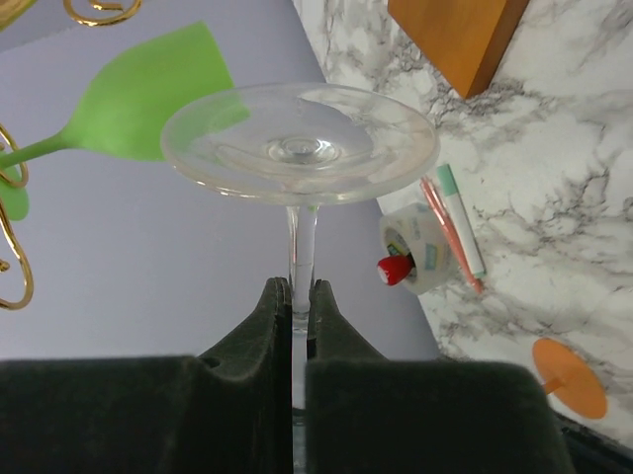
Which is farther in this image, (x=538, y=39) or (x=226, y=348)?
(x=538, y=39)

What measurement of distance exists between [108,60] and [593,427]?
0.790 meters

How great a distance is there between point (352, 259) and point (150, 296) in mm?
329

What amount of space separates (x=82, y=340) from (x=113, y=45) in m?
0.470

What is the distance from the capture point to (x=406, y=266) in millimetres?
475

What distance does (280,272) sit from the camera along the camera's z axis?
2.082 feet

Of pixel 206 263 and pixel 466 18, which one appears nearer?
pixel 466 18

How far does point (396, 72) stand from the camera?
0.408m

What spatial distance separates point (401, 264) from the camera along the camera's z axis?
0.472m

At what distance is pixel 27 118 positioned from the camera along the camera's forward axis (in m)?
0.594

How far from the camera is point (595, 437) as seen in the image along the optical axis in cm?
34.1

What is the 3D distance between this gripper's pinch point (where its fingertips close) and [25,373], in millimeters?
118

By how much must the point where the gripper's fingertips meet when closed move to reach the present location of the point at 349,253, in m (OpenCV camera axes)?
(0.056, 0.003, 0.505)

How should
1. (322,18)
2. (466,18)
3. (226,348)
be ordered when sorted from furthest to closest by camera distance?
(322,18), (466,18), (226,348)

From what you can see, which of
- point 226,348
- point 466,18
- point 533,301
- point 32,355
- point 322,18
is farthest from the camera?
point 32,355

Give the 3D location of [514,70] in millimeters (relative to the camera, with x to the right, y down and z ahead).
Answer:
(134, -116, 263)

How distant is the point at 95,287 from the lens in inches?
23.39

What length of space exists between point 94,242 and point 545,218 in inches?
23.80

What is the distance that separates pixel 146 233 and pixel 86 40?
32.5cm

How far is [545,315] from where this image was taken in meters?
0.338

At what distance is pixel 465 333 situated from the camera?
1.671 ft

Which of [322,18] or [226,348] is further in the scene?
[322,18]

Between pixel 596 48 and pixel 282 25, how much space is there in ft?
1.865

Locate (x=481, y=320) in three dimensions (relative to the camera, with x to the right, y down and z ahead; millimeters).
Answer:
(190, 95, 454)

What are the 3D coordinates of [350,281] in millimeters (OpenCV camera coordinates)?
(52, 71, 652)

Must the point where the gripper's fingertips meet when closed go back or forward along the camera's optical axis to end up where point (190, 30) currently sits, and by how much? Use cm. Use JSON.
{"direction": "forward", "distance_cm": 9.8}

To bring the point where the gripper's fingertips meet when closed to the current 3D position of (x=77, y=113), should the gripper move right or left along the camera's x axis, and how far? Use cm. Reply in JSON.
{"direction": "left", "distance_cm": 15.0}
